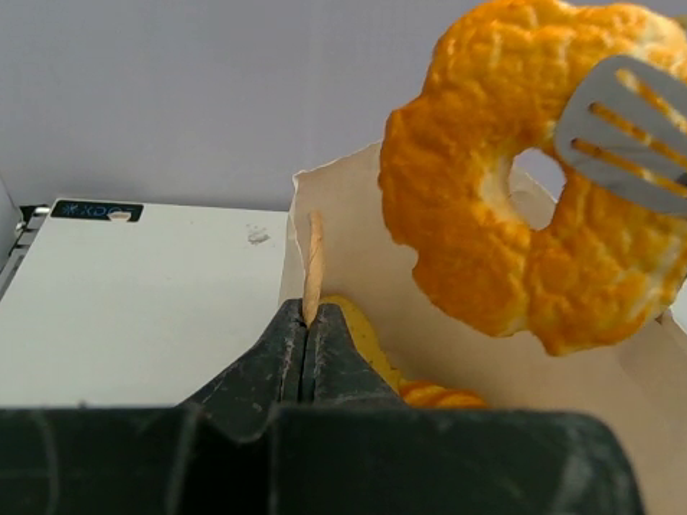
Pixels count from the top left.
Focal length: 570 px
[INFO] camera range to pixel 611,189: 196 millimeters
[INFO] depth to pixel 13,220: 729 millimeters
[INFO] more distant: pixel 609,189 or pixel 79,370: pixel 79,370
[INFO] pixel 154,350 z-depth: 579 millimeters
[INFO] pixel 5,407 vs pixel 621,478 nearer camera: pixel 621,478
